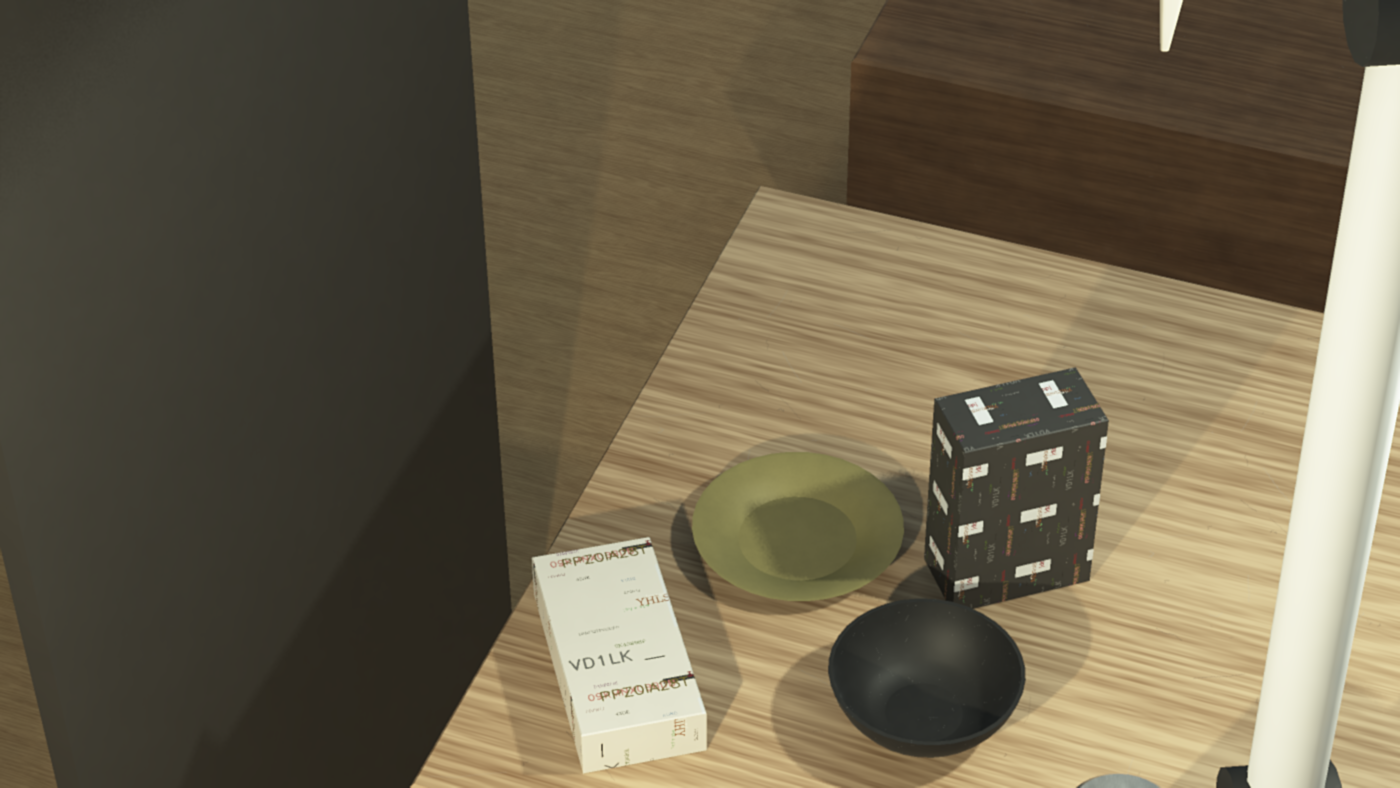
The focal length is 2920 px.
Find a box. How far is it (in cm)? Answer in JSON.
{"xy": [618, 655], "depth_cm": 199.2}
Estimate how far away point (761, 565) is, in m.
2.104
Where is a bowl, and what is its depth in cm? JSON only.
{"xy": [926, 676], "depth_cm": 202.2}
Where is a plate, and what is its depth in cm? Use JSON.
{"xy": [798, 526], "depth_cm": 213.3}
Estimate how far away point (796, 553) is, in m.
2.112
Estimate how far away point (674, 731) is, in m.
1.958
